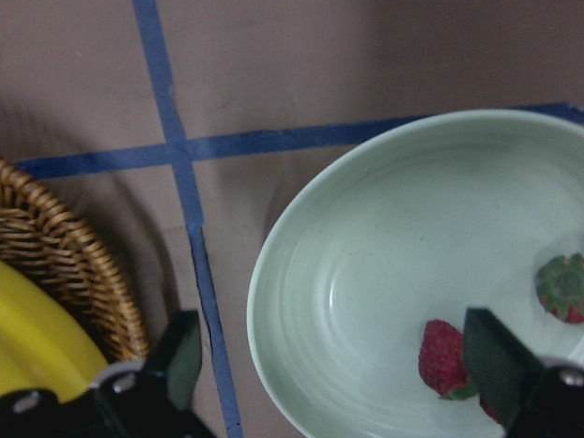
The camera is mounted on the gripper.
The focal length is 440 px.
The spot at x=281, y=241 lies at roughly 7.6 in from the camera.
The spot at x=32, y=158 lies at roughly 8.1 in from the camera.
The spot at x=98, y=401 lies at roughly 3.7 in from the camera.
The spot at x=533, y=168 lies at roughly 7.2 in from the camera.
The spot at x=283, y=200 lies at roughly 8.1 in from the camera.
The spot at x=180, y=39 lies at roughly 7.3 in from the camera.
